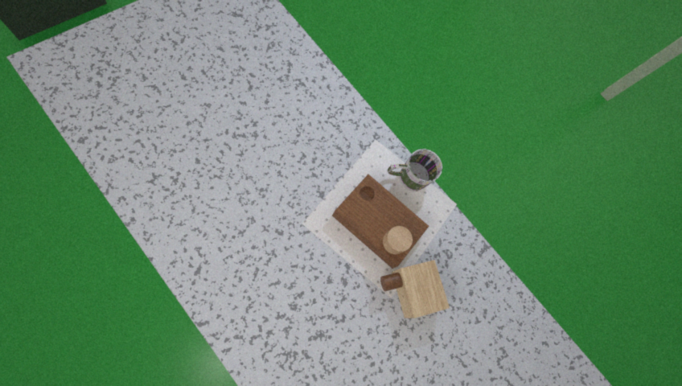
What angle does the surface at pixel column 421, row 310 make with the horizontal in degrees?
0
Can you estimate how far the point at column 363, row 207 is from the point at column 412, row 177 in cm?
13
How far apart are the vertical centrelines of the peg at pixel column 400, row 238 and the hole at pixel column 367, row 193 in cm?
12
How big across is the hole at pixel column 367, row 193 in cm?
3
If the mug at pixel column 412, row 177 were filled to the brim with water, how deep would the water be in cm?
8
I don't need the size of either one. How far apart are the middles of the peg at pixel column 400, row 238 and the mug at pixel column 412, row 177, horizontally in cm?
18
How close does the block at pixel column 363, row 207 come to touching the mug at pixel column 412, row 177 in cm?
4
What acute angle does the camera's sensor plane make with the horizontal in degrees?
21
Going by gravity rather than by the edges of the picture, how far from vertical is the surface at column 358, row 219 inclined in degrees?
90
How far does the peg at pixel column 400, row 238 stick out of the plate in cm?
4
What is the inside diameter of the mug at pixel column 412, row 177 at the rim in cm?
7
